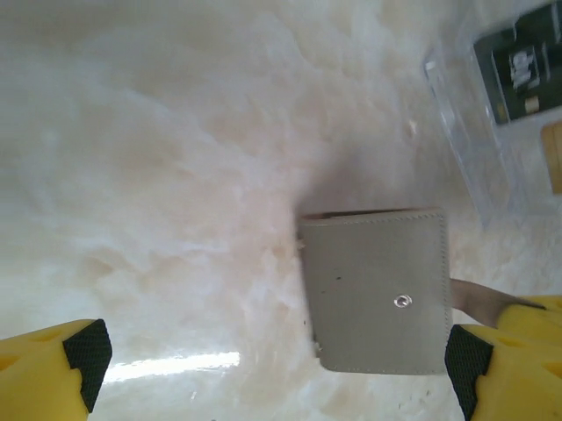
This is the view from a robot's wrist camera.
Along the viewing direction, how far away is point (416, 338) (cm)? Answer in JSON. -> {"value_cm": 19.6}
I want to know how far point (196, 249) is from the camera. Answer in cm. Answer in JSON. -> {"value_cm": 17.2}
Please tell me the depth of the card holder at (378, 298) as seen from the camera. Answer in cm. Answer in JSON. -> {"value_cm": 19.7}
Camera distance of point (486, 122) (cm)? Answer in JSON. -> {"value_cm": 30.1}
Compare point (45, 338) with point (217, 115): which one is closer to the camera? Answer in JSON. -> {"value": "point (45, 338)"}
